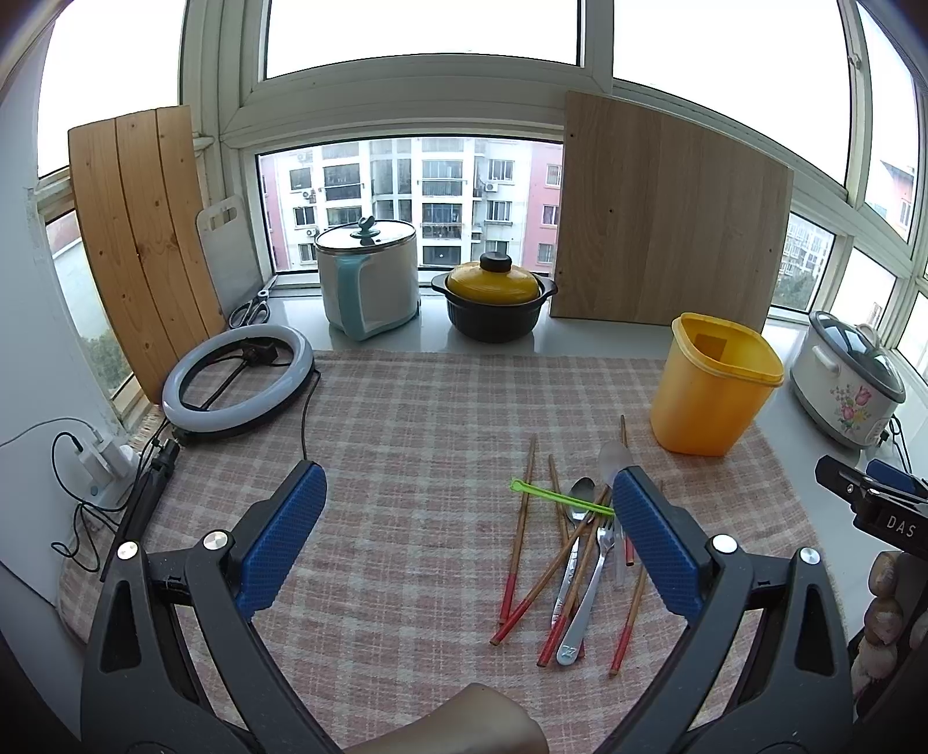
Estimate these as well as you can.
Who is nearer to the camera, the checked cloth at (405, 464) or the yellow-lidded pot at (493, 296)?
The checked cloth is closer.
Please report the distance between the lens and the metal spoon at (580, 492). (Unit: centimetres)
It's 33.4 centimetres away.
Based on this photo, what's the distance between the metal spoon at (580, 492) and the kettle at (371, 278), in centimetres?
My estimate is 39.6 centimetres.
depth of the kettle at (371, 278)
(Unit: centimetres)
Its depth is about 49.9 centimetres.
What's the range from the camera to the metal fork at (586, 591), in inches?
The depth is 9.8 inches.
